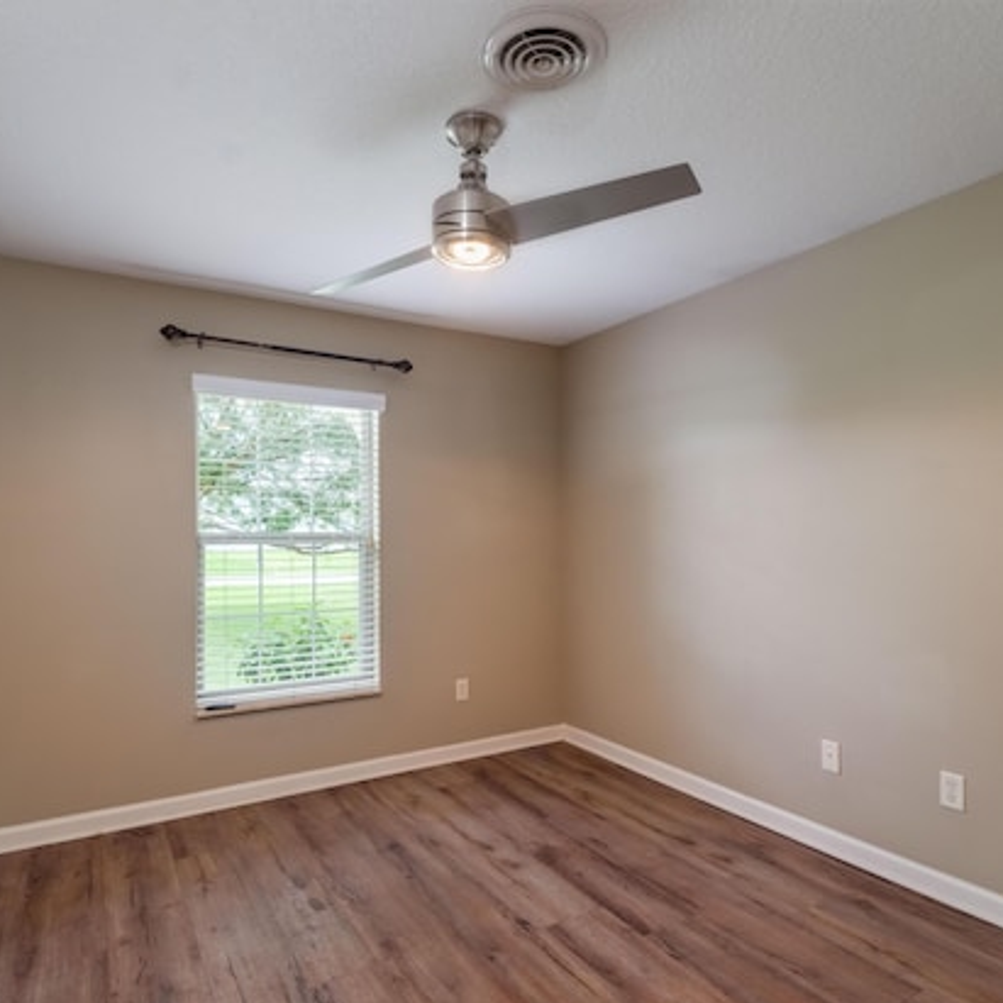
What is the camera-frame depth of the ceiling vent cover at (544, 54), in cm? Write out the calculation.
Edge pixels: (483, 49), (605, 49)
True size parallel to the image plane ~ 28.8 cm
Apparent size = 605 - 483 = 122 px
Focal length ~ 720 px
Distance = focal length * true size / apparent size = 720 * 28.8 / 122 = 170.0 cm
